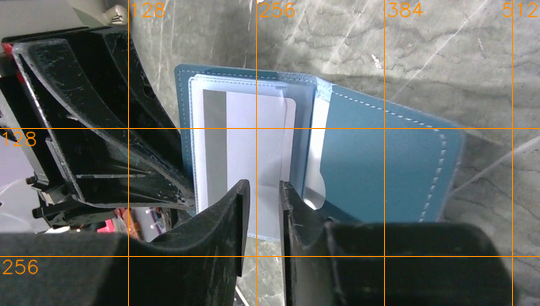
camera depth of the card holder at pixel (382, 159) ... 0.108 meters
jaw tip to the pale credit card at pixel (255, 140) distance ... 0.026 meters
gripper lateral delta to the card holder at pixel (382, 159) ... 0.048 meters right
